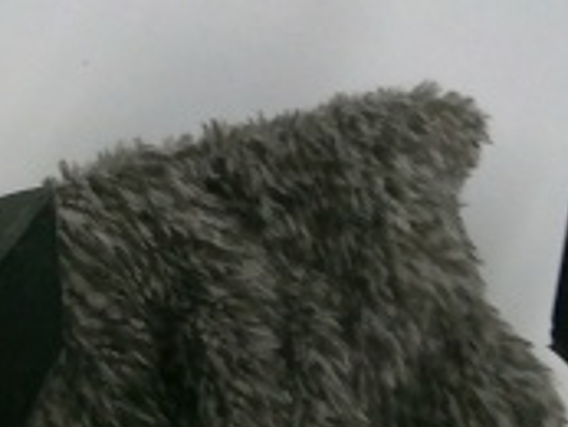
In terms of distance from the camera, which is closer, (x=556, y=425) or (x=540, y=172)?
(x=556, y=425)

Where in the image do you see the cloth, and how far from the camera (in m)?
[274,366], 0.117 m

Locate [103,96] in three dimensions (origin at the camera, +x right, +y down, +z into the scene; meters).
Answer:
(-0.044, -0.029, 0.172)

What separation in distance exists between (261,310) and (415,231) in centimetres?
2.9

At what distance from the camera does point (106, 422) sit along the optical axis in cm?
10.4

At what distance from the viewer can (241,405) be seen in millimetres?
111

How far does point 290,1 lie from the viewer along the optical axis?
18.2 centimetres

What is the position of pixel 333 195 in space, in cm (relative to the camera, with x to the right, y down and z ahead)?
(0.8, -0.3, 12.6)

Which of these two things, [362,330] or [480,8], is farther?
[480,8]

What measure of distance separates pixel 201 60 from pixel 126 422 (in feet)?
0.312

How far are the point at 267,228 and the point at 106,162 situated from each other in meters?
0.032

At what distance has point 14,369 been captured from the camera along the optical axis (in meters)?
0.080

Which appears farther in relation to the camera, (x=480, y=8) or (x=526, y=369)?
(x=480, y=8)

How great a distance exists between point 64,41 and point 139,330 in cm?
8.8

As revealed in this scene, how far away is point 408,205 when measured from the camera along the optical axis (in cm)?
12.1

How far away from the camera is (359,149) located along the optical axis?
125 millimetres

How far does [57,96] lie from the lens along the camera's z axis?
17.1cm

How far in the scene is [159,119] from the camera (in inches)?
6.70
